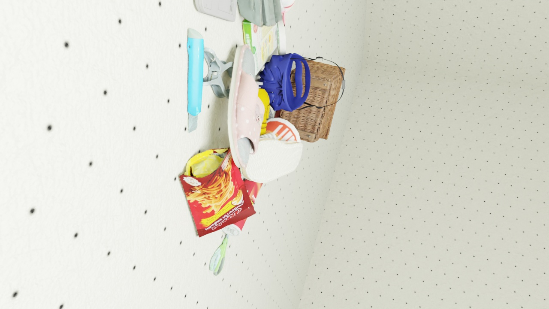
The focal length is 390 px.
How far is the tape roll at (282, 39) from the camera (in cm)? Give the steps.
Edge pixels: (282, 19), (282, 54)
Physical size across the view ≈ 9.5 cm
Size in the image = 54 - 19 = 35 px
Depth = focal length × physical size / size in the image = 390 × 9.5 / 35 = 105.9 cm
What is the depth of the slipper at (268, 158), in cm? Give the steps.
Edge pixels: (248, 159), (301, 158)
Physical size across the view ≈ 12.7 cm
Size in the image = √((301 - 248)² + (159 - 158)²) = 53 px
Depth = focal length × physical size / size in the image = 390 × 12.7 / 53 = 93.5 cm
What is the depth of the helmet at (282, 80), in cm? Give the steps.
Edge pixels: (259, 81), (345, 81)
Physical size across the view ≈ 22.2 cm
Size in the image = 345 - 259 = 86 px
Depth = focal length × physical size / size in the image = 390 × 22.2 / 86 = 100.7 cm
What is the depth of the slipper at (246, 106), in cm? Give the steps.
Edge pixels: (248, 47), (241, 168)
Physical size across the view ≈ 24.6 cm
Size in the image = √((248 - 241)² + (168 - 47)²) = 121 px
Depth = focal length × physical size / size in the image = 390 × 24.6 / 121 = 79.3 cm
